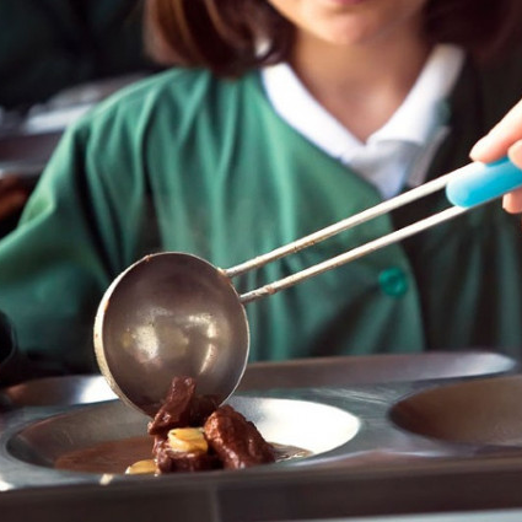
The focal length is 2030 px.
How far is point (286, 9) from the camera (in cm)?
117.7
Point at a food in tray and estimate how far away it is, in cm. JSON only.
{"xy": [200, 436], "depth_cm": 94.1}
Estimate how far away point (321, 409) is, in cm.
102.3
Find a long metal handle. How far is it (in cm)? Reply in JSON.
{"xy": [408, 199], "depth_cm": 99.1}
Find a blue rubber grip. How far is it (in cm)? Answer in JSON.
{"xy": [517, 177], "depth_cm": 95.3}
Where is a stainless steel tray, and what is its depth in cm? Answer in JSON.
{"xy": [402, 421], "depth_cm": 101.4}
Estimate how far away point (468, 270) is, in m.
1.209
